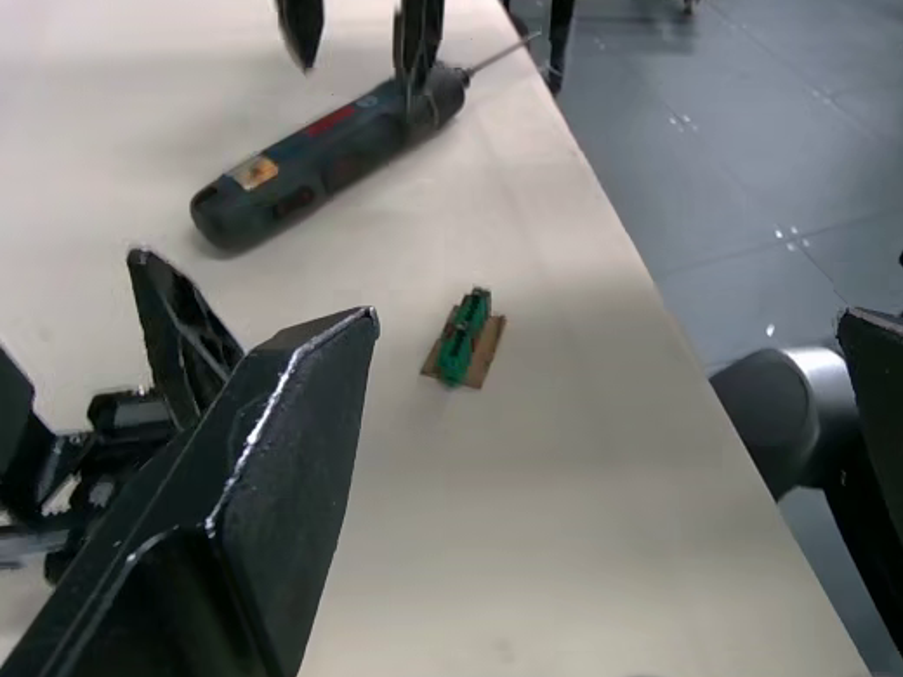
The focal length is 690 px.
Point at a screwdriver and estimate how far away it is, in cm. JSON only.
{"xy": [256, 198], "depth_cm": 33.5}
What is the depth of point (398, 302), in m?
0.326
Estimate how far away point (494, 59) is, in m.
0.482
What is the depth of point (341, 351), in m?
0.087
